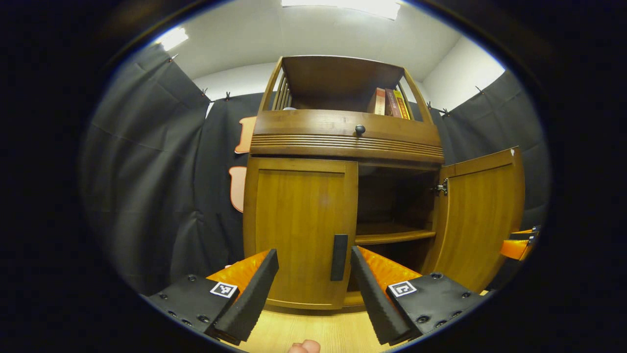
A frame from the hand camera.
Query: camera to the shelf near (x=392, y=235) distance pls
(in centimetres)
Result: Its depth is about 36.8 cm.
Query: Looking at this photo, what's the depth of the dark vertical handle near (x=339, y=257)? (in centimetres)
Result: I'd estimate 32.4 cm.
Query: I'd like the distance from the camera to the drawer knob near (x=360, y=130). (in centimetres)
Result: 36.5 cm, roughly.
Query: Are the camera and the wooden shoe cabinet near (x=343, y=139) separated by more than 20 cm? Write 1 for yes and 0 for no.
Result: 1
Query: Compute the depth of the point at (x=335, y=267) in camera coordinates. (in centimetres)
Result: That's 32.1 cm.
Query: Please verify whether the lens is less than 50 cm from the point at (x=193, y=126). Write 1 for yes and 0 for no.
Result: 0
